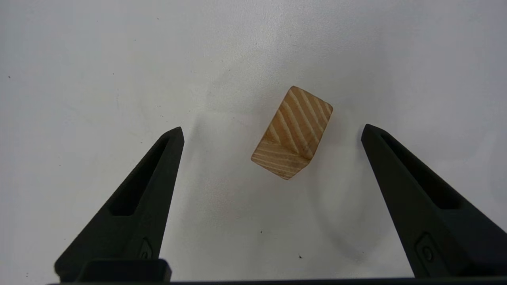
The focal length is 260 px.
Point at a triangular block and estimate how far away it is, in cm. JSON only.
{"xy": [293, 133], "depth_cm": 12.0}
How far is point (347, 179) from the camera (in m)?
0.141
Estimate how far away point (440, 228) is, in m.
0.072
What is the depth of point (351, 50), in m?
0.123
